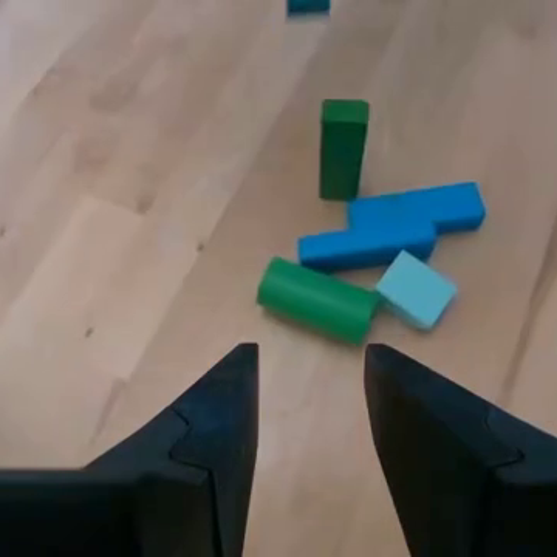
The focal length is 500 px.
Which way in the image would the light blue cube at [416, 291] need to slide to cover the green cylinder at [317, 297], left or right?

Left.

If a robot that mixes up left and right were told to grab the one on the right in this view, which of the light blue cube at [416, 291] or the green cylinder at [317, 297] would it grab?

The green cylinder.

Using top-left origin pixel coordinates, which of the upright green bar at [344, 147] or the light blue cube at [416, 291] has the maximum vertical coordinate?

The light blue cube.

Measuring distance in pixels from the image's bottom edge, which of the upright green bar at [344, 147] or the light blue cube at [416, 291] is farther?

The upright green bar.

